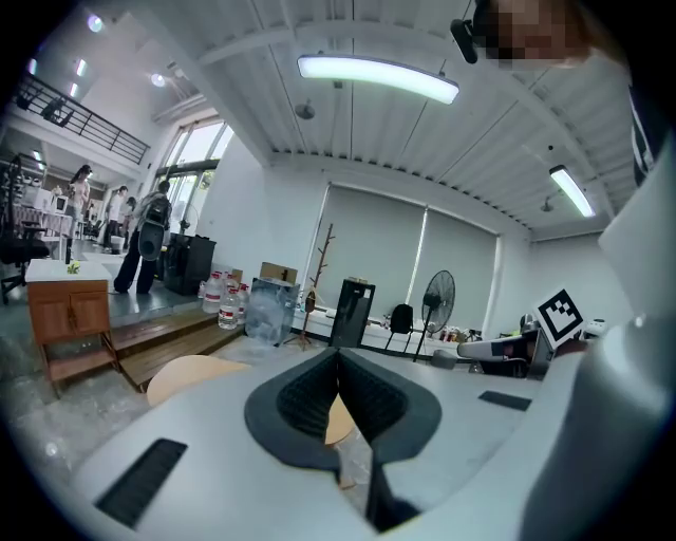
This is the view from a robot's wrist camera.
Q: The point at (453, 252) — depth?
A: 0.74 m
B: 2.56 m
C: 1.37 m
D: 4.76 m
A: B: 2.56 m
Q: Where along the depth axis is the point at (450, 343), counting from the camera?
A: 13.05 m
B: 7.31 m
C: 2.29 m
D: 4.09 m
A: C: 2.29 m
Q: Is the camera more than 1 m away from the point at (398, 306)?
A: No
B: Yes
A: B: Yes
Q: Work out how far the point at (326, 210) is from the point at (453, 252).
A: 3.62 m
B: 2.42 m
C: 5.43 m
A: B: 2.42 m
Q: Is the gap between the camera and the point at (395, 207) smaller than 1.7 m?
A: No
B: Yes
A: A: No
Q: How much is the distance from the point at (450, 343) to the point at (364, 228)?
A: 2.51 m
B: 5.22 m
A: A: 2.51 m
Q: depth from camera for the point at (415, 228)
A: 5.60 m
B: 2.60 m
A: B: 2.60 m
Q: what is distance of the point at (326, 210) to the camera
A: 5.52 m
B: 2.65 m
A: B: 2.65 m
